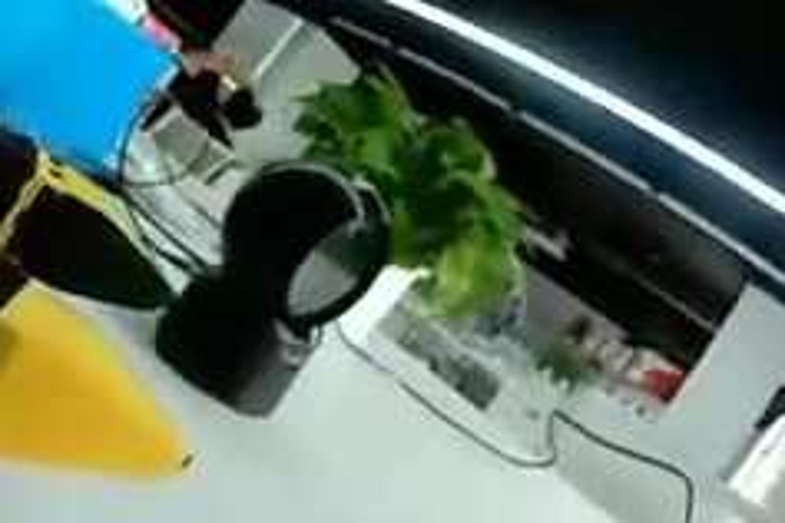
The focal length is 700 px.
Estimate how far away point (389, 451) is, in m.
0.496
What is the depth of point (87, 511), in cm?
19.3
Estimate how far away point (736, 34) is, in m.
2.802
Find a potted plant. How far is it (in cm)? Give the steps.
Pixel: (428, 167)
Edge pixels: (344, 83), (509, 295)
Size in pixels = sqrt((509 - 344)^2 + (295 - 83)^2) = 269 px
Real size ≈ 35.1 cm
Distance = focal length * real size / size in pixels = 700 * 35.1 / 269 = 91.3 cm
